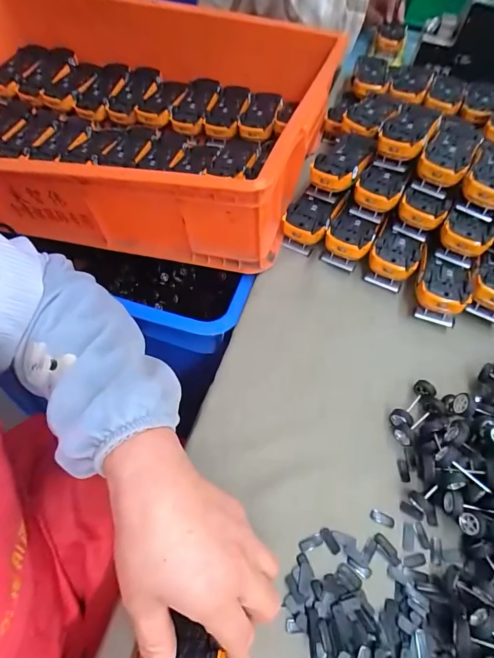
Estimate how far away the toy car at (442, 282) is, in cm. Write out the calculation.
Endpoints: (427, 245), (427, 321)
Physical span ~ 8.6 cm
Span in pixels = 321 - 245 = 76 px
Focal length ~ 390 px
Depth = focal length * physical span / span in pixels = 390 * 8.6 / 76 = 44.1 cm
